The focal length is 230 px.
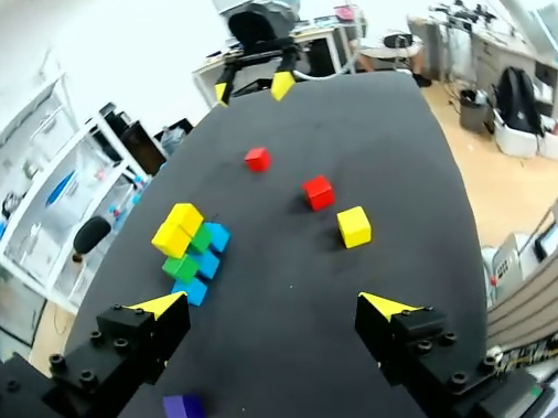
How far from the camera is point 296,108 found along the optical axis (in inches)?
21.38

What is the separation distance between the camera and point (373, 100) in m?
0.46

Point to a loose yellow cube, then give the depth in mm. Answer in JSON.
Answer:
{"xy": [355, 225], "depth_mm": 242}

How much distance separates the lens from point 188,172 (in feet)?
1.69

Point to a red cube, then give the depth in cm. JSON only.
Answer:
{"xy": [319, 193], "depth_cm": 29.3}

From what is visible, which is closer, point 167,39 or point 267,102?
point 267,102

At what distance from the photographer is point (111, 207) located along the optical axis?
1.23 meters

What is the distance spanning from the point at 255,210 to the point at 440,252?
0.873 feet

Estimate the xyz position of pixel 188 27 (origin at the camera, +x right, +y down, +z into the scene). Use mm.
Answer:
(-1158, -2384, 2160)

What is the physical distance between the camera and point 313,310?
0.23 m

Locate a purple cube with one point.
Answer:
(183, 407)

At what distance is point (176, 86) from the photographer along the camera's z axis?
2.31 m

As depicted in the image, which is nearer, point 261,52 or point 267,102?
point 261,52

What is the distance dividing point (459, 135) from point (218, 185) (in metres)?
1.79

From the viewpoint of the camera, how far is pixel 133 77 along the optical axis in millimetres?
1803

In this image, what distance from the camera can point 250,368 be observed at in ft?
0.66

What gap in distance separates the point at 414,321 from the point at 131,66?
109.45 inches

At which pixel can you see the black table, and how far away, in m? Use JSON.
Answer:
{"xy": [392, 140], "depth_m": 0.355}

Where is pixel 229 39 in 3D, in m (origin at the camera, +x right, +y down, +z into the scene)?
(-0.686, -2.463, 2.649)

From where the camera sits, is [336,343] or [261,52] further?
[261,52]

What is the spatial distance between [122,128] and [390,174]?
212.3 cm
